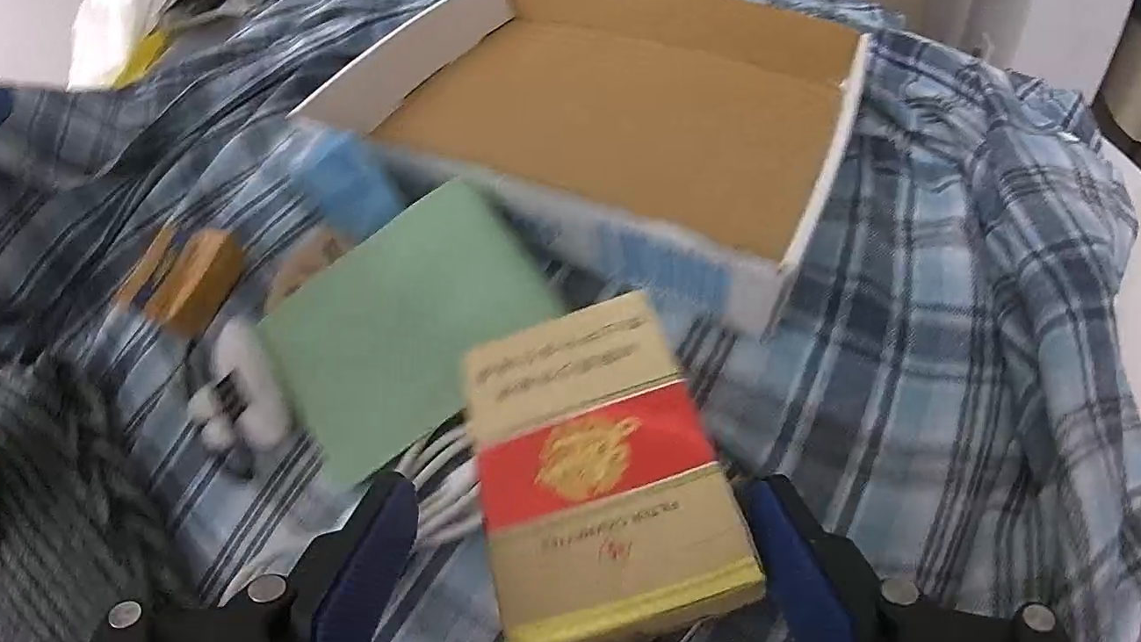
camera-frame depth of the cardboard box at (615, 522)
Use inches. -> 4.1 inches
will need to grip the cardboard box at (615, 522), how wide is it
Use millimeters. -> 50 millimeters
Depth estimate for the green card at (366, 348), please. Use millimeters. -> 169 millimeters
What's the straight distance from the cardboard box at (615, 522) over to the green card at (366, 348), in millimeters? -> 107 millimeters
